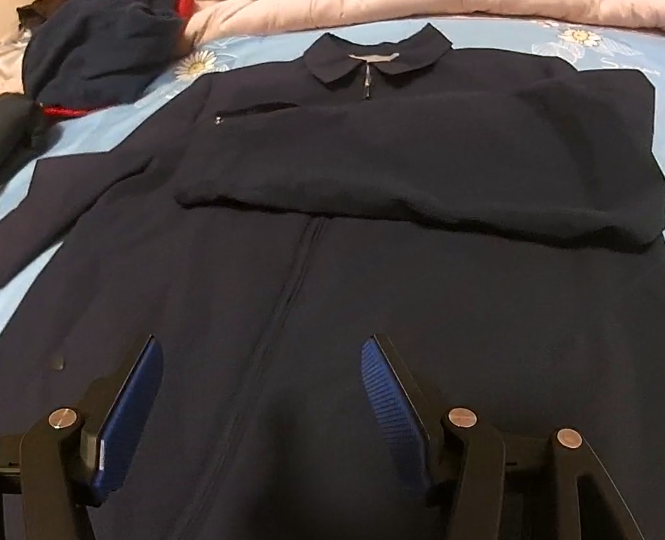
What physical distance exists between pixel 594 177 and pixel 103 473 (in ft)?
0.98

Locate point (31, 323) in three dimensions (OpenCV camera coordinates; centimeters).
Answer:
(-24.6, 5.1, 25.0)

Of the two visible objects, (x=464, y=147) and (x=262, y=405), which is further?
(x=464, y=147)

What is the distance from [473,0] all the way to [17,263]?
624 millimetres

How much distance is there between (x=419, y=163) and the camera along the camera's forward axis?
0.852 ft

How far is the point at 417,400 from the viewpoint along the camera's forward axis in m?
0.09

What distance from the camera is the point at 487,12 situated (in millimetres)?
401

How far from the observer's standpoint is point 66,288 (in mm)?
267

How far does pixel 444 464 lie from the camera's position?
7.2 centimetres

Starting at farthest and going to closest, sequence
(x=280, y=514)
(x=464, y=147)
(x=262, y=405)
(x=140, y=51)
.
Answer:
(x=140, y=51), (x=464, y=147), (x=262, y=405), (x=280, y=514)

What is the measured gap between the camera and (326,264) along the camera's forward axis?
0.772ft

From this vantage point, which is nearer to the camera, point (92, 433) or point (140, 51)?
point (92, 433)

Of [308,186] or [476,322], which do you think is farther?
[308,186]

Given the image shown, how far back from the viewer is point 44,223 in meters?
0.32

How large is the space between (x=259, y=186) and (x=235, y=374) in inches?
5.50

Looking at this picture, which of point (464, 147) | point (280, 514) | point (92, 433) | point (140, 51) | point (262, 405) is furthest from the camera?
point (140, 51)

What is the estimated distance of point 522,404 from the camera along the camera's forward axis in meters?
0.16

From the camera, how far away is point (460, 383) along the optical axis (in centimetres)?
17.3

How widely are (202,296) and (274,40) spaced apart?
1.374 ft

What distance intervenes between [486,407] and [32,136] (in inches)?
24.32

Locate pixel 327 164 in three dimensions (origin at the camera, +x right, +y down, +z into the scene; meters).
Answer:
(-0.002, -0.075, 0.272)

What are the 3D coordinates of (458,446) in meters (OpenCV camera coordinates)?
(0.028, 0.038, 0.075)

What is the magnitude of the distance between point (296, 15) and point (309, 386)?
49.5cm
